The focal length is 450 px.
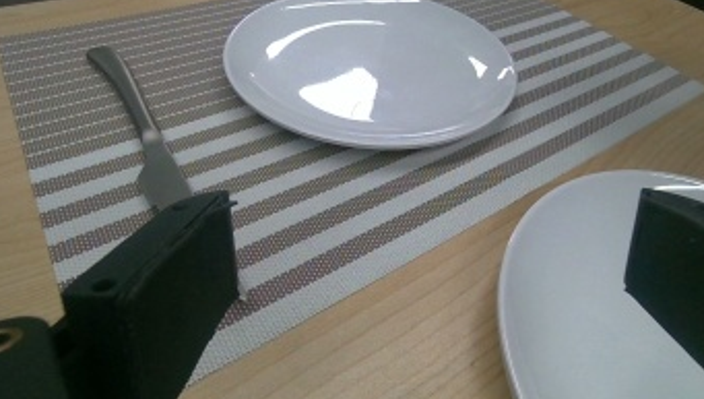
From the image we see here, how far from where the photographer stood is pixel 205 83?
0.992 feet

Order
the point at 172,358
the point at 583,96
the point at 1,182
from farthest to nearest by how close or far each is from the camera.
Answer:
the point at 583,96
the point at 1,182
the point at 172,358

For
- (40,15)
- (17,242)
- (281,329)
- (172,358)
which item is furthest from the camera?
(40,15)

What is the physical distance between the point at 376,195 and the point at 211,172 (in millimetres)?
90

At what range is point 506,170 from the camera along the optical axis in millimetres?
262

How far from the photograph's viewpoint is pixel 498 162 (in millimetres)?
266

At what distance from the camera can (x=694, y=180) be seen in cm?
22.8

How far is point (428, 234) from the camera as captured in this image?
227 mm

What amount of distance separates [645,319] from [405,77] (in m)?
0.206

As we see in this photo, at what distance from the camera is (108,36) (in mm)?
336

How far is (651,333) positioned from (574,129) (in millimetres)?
148

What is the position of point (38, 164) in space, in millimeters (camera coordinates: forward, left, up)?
(247, 165, 19)

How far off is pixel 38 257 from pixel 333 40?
23.3cm

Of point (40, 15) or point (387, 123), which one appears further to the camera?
point (40, 15)

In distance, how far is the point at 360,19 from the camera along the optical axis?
1.183ft

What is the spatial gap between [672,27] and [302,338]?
1.502ft

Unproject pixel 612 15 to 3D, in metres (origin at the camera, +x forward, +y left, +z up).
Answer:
(0.417, -0.258, 0.182)

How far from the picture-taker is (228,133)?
0.270 m

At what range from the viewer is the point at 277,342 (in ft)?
0.613

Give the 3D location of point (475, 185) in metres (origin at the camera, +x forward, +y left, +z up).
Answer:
(0.251, -0.071, 0.008)

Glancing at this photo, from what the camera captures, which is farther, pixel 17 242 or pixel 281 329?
pixel 17 242

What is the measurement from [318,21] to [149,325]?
327 millimetres

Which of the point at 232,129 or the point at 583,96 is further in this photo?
the point at 583,96
